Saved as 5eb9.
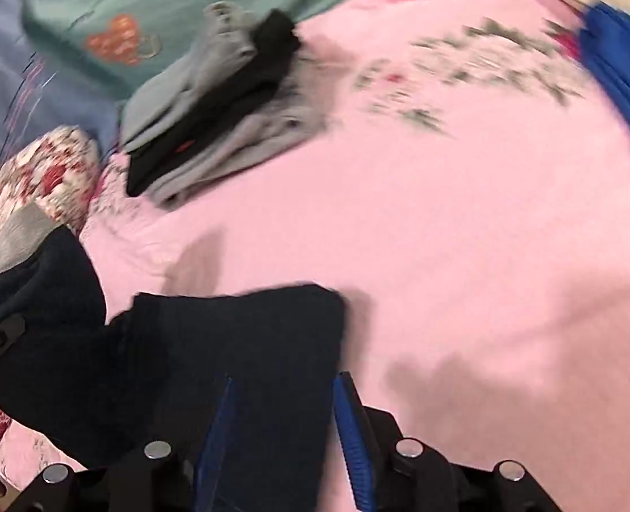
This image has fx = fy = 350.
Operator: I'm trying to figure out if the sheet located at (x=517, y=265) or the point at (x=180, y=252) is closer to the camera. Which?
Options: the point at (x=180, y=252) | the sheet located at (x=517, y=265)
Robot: the sheet located at (x=517, y=265)
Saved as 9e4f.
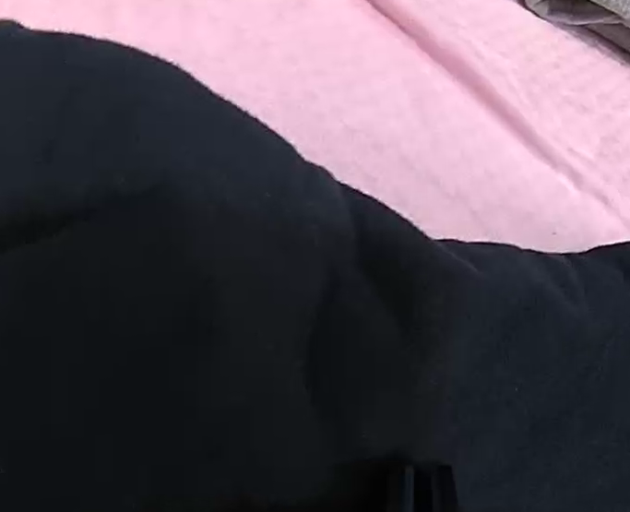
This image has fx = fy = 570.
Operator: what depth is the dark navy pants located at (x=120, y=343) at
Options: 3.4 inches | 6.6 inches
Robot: 3.4 inches
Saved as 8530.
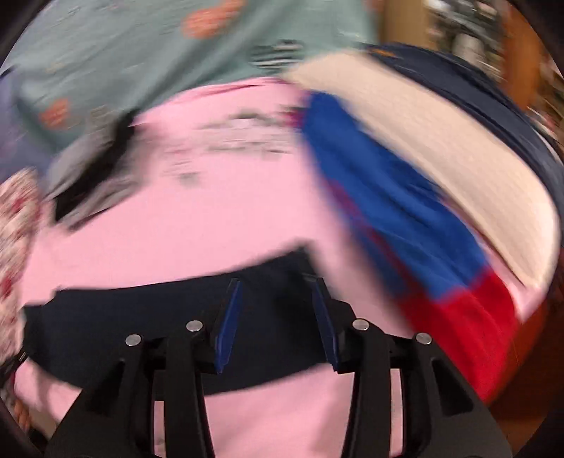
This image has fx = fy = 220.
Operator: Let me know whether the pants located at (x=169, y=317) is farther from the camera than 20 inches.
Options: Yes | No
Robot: No
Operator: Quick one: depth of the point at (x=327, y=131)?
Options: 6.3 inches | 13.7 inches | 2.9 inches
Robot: 13.7 inches
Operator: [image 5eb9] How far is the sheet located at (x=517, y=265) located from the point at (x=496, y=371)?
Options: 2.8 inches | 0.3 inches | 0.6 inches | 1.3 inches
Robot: 2.8 inches
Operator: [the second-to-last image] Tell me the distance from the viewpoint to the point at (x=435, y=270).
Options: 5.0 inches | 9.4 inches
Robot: 5.0 inches
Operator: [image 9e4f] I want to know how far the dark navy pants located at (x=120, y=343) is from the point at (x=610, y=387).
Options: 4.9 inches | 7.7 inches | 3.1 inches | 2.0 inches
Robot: 4.9 inches
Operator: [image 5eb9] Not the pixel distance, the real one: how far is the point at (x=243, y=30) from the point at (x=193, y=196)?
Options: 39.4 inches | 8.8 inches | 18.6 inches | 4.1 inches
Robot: 8.8 inches
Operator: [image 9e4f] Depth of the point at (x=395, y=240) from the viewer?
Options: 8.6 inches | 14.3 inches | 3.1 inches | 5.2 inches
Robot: 5.2 inches
